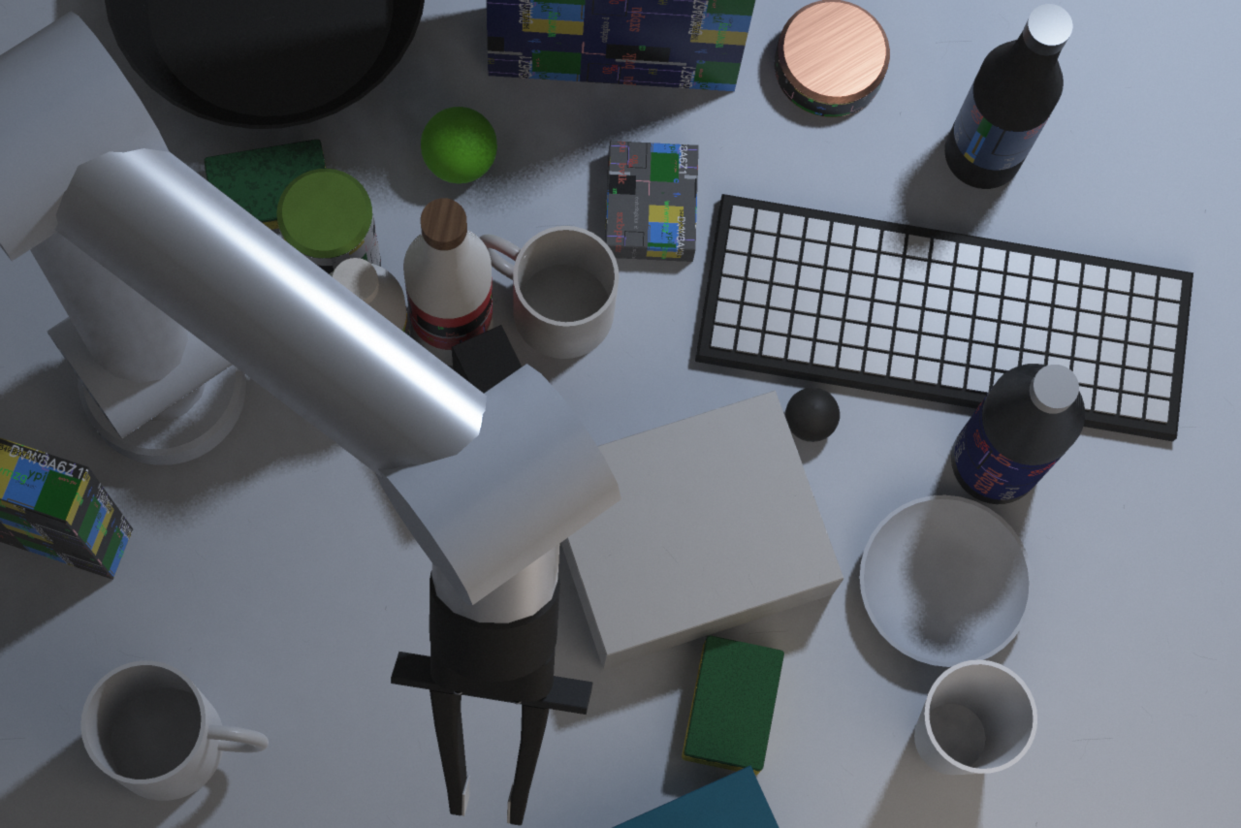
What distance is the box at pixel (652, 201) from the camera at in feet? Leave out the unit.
5.7
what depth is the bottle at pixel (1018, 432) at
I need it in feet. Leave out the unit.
5.2
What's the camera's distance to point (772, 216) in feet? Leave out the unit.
5.8
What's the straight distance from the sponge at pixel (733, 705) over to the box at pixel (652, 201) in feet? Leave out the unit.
1.2
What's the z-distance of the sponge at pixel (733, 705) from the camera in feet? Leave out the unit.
5.4
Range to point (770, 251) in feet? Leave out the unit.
5.7
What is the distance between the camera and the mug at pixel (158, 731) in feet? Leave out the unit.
5.4
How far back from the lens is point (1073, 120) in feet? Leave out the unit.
5.9
